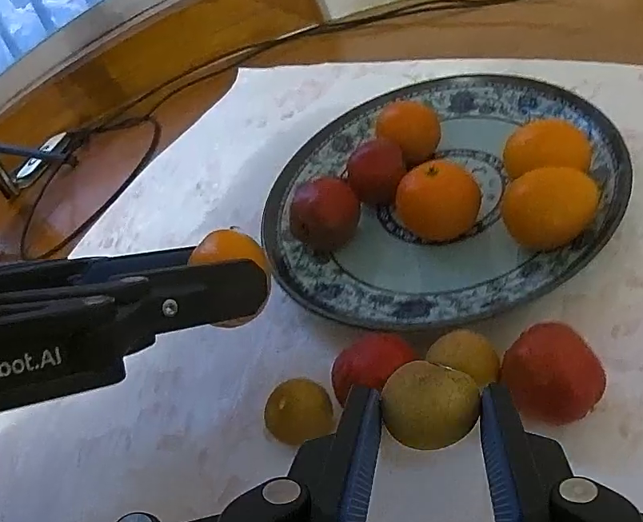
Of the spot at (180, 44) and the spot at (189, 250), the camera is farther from the spot at (180, 44).
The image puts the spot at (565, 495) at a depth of 6.8 centimetres.
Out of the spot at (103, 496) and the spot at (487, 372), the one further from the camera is the spot at (103, 496).
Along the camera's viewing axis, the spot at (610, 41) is 29.8 centimetres out.
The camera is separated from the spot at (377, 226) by 23.2 centimetres.
